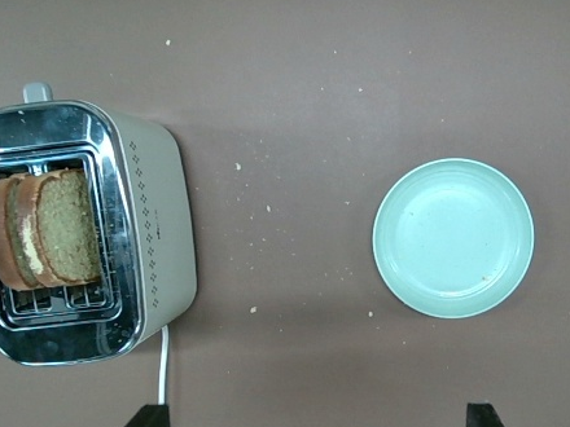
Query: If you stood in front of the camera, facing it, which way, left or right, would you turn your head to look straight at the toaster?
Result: Right.
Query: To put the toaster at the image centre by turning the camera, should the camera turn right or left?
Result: Left.
